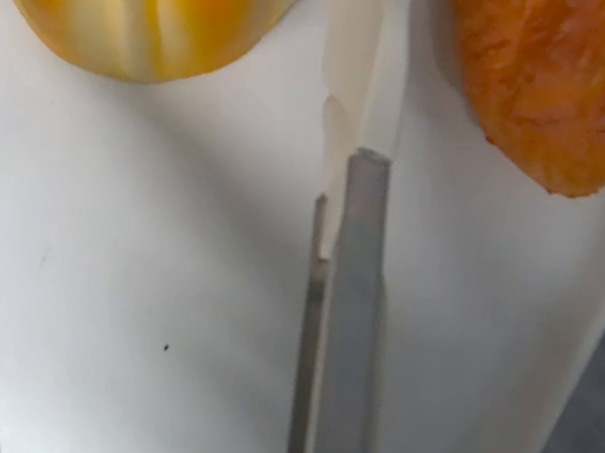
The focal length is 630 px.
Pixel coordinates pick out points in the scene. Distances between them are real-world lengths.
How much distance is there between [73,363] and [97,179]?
0.154ft

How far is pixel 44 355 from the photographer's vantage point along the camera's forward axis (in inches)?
6.32

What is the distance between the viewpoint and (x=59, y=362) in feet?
0.53

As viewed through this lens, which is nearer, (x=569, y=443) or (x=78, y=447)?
(x=78, y=447)

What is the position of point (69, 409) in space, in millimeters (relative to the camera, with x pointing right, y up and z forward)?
(-62, -46, 162)

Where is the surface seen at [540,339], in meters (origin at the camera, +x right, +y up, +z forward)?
(0.057, -0.026, 0.185)

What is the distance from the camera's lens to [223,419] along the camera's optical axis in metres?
0.17

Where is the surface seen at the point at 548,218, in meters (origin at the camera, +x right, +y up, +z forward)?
(0.060, 0.003, 0.187)

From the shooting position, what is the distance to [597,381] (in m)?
0.19

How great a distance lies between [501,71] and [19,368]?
13.8 centimetres

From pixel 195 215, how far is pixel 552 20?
91 millimetres

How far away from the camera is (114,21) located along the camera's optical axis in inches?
5.09

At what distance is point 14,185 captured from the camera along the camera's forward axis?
16.0 cm

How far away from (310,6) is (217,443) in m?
0.11

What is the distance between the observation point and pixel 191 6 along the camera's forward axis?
0.434ft

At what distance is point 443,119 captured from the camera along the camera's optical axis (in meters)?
0.18

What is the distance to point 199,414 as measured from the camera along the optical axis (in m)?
0.17

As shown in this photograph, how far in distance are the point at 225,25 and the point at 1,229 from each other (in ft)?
0.26

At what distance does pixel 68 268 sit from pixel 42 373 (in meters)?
0.03
